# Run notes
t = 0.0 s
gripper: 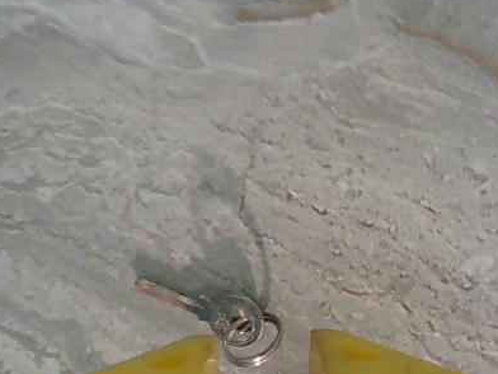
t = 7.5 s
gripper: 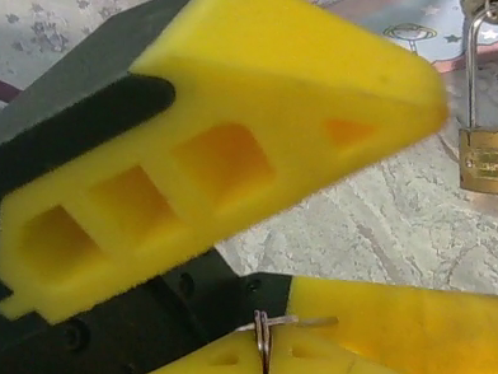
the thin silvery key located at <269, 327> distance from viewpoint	9.1 cm
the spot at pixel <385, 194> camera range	24.7 cm
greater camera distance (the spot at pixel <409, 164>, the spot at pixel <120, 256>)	the spot at pixel <409, 164>
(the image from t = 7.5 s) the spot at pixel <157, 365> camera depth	11.6 cm
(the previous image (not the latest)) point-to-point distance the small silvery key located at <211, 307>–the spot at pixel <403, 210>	5.3 cm
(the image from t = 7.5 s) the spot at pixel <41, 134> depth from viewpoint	5.5 cm
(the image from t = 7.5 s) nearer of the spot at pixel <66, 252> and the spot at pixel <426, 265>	the spot at pixel <66, 252>
